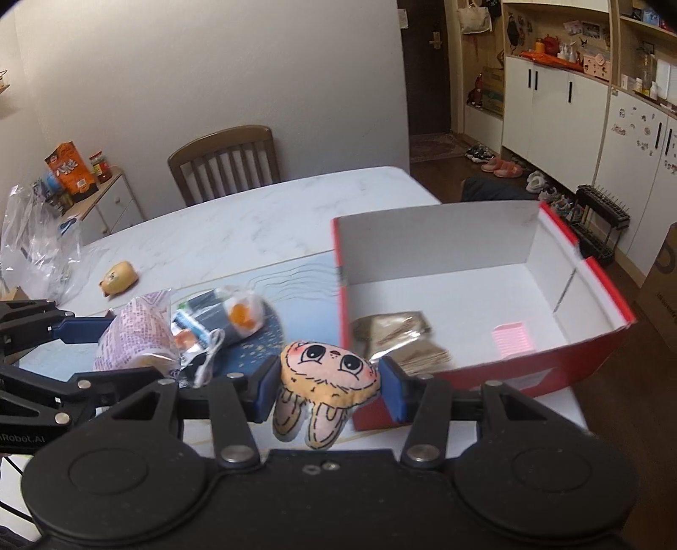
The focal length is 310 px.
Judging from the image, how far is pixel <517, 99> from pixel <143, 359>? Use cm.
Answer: 263.4
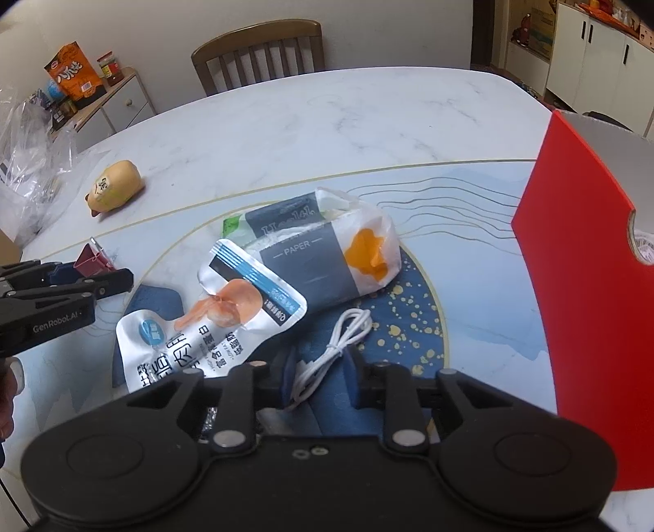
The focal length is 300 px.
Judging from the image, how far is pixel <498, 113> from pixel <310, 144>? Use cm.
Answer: 26.0
